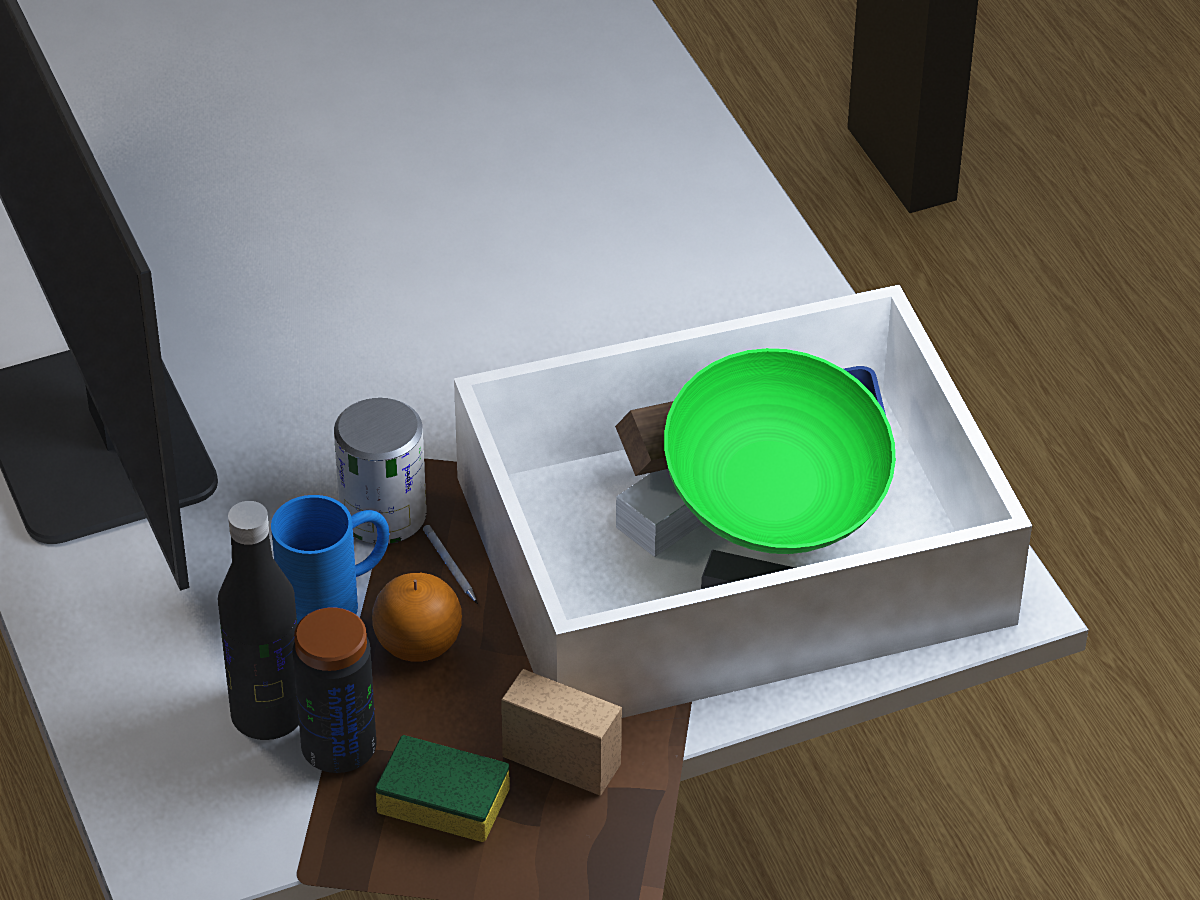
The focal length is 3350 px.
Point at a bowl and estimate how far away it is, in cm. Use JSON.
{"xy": [779, 450], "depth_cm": 280.7}
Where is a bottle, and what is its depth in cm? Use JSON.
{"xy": [258, 630], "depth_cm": 260.4}
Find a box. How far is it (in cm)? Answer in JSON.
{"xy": [561, 731], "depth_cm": 262.6}
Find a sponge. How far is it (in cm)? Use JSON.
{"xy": [442, 788], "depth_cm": 262.3}
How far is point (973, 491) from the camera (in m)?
2.790
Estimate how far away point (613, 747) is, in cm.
264.6
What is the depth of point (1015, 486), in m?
3.910
